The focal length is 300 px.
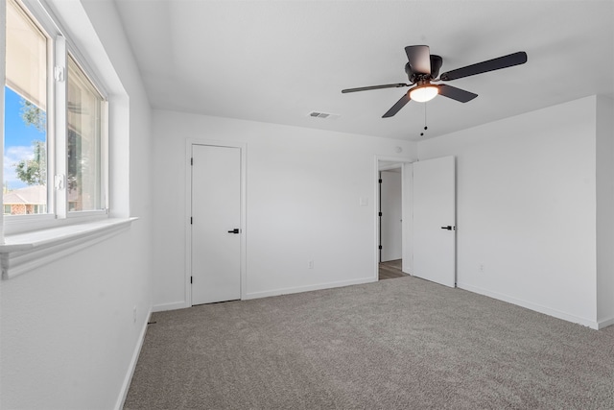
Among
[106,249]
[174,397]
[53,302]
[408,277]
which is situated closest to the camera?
[53,302]

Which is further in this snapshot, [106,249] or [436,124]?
[436,124]

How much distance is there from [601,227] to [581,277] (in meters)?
0.57

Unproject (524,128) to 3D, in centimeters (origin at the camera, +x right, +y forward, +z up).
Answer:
(276, 384, 97)

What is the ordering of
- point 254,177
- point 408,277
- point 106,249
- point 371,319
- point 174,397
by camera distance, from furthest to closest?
1. point 408,277
2. point 254,177
3. point 371,319
4. point 174,397
5. point 106,249

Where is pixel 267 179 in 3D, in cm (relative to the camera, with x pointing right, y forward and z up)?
(-56, 427, 37)

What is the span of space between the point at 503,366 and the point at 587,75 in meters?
2.66

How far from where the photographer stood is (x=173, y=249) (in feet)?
12.3

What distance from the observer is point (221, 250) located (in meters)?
3.99

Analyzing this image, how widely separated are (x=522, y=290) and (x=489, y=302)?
41 cm

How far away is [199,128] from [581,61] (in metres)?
3.92

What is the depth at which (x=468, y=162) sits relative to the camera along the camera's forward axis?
179 inches

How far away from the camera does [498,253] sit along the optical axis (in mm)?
4125

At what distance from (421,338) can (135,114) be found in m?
3.27

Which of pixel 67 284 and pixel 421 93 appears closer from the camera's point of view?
pixel 67 284

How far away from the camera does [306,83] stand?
2896 millimetres

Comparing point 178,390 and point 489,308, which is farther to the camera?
point 489,308

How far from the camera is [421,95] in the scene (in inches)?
93.9

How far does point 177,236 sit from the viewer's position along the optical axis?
12.4 ft

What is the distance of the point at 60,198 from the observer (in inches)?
52.1

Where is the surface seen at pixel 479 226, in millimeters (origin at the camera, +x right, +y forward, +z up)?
(2493, 4375, -306)

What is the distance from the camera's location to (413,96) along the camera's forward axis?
2.42 meters

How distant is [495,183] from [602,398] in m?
2.71
